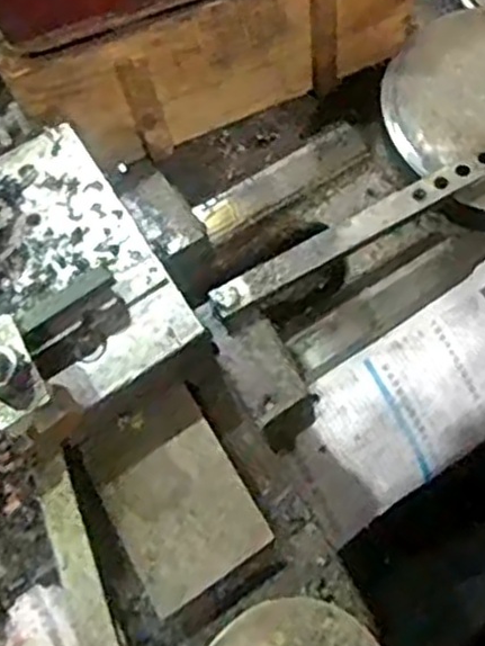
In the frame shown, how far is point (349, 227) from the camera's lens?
1.649 feet

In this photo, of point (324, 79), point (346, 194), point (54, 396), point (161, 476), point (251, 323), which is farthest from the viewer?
point (324, 79)

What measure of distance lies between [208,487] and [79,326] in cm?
11.2

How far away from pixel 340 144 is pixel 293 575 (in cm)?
29.4

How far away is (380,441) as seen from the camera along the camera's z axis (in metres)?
0.585

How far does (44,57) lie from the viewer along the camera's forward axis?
579 millimetres

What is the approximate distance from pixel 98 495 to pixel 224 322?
122 millimetres

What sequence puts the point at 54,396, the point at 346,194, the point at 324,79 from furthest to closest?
the point at 324,79, the point at 346,194, the point at 54,396

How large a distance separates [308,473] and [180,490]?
155 millimetres

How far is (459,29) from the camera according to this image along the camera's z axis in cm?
57.0

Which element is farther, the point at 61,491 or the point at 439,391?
the point at 439,391

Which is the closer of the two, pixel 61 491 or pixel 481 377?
pixel 61 491

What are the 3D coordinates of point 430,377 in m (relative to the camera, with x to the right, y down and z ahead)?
(0.141, 0.039, 0.590)

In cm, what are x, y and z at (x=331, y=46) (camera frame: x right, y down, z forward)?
(8.0, -25.2, 68.1)

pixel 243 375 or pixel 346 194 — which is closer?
pixel 243 375

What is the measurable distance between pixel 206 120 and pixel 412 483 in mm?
361

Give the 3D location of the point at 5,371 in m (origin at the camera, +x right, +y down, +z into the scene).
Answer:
(-0.109, 0.020, 0.386)

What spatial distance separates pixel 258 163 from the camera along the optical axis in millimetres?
715

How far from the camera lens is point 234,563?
43.8 cm

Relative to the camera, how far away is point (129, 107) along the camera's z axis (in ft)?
2.143

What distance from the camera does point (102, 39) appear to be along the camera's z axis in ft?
1.920

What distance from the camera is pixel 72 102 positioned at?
62.4 centimetres

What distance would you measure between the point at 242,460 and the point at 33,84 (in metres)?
0.329
